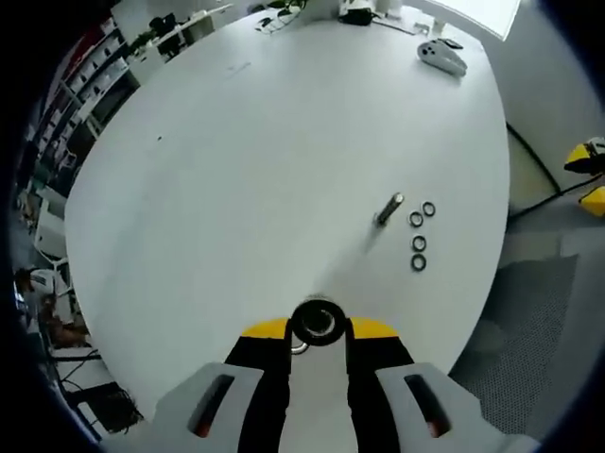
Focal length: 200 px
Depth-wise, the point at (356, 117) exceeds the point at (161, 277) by 4.4cm.
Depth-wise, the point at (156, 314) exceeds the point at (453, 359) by 3.3cm.
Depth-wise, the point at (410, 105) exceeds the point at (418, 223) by 5.1cm.
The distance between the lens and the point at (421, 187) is 21.6cm.
